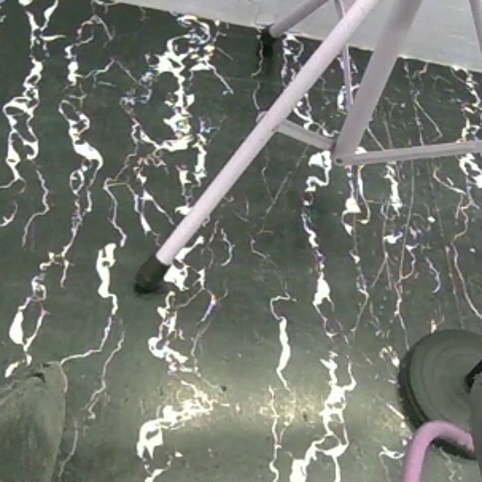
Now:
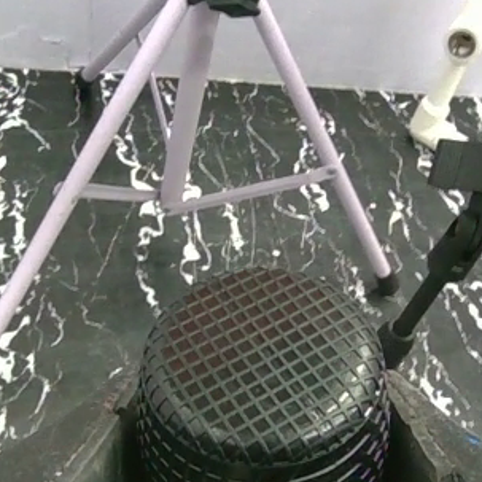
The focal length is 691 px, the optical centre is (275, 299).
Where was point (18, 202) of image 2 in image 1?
[201, 136]
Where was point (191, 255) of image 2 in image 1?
[352, 208]
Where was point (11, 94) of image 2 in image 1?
[203, 41]
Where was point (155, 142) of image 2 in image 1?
[327, 102]
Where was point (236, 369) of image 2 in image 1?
moved
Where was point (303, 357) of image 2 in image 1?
moved
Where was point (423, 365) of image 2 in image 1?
out of view
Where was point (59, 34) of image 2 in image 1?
out of view
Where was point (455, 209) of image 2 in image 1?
out of view
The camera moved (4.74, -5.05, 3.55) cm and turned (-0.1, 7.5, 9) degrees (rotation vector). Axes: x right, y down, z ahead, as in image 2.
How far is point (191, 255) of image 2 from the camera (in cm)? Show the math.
Match in image 1: (352, 208)
Lens distortion: small
Corrected for the turn = (352, 208) rotated by (0.1, -7.5, -9) degrees = (246, 203)
Parallax in x = 246 − 191 = 55 px
Pixels from centre = 246 − 275 = -29 px
Depth = (focal length × move right − pixels from centre × move ahead) ÷ parallax = (691 × 4.74 − (-29) × 3.55) ÷ 55 = (3275.34 − (-102.95)) ÷ 55 = 3378.29 ÷ 55 = 61.4 cm
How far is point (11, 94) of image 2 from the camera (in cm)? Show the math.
Match in image 1: (203, 41)
Lens distortion: small
Corrected for the turn = (203, 41) rotated by (0.1, -7.5, -9) degrees = (69, 55)
Parallax in x = 69 − 11 = 58 px
Pixels from centre = 69 − 275 = -206 px
Depth = (focal length × move right − pixels from centre × move ahead) ÷ parallax = (691 × 4.74 − (-206) × 3.55) ÷ 58 = (3275.34 − (-731.3)) ÷ 58 = 4006.64 ÷ 58 = 69.1 cm
